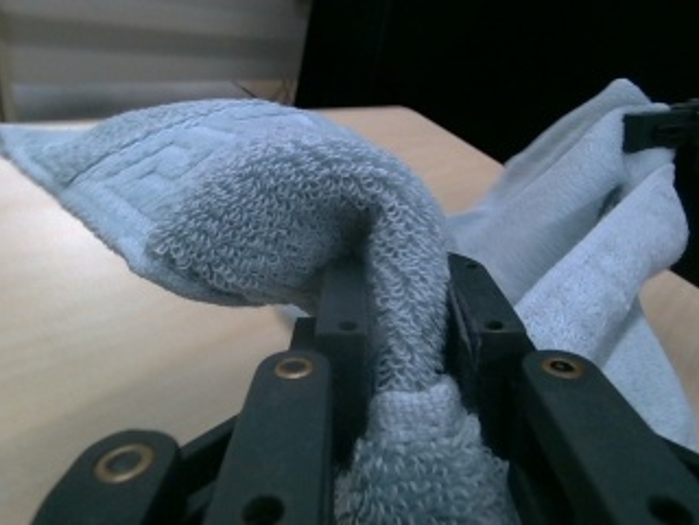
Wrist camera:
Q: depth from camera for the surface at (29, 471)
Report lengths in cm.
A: 19.8 centimeters
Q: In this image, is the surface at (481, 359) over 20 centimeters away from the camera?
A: nope
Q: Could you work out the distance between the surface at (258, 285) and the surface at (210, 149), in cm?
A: 4.7 centimeters
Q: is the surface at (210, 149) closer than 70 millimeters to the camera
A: nope
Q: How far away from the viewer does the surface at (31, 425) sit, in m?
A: 0.212 meters
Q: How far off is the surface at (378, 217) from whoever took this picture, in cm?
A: 9.9 centimeters
